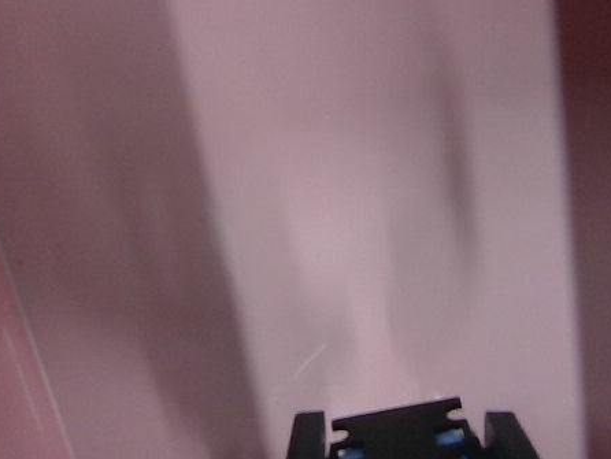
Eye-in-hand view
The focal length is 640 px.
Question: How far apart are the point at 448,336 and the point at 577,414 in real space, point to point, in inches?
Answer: 1.9 in

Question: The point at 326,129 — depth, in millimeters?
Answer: 159 mm

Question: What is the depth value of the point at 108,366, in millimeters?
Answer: 169 mm

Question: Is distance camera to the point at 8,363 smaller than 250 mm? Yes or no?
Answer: yes

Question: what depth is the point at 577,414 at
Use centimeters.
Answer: 18.2 cm

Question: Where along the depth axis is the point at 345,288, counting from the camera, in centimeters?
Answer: 17.1 cm

